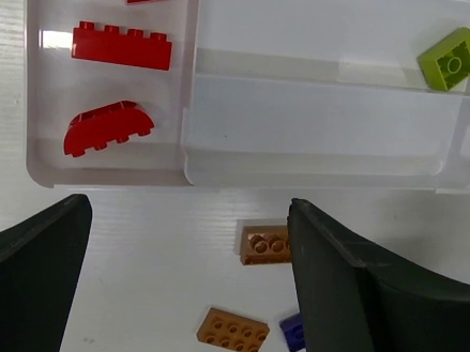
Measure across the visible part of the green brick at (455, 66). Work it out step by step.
Actual size ≈ 3.8 cm
Opposite edges: (439, 43), (464, 79)
Apparent size = sqrt((464 - 439)^2 + (79 - 43)^2) = 44 px
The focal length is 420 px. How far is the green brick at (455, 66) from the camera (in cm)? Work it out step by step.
Distance = focal length * actual size / apparent size = 420 * 3.8 / 44 = 36.3 cm
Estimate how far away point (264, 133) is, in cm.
34.4
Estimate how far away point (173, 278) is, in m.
0.367
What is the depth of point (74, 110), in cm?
30.5
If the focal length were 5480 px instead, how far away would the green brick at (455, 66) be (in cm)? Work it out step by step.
Distance = focal length * actual size / apparent size = 5480 * 3.8 / 44 = 473.3 cm
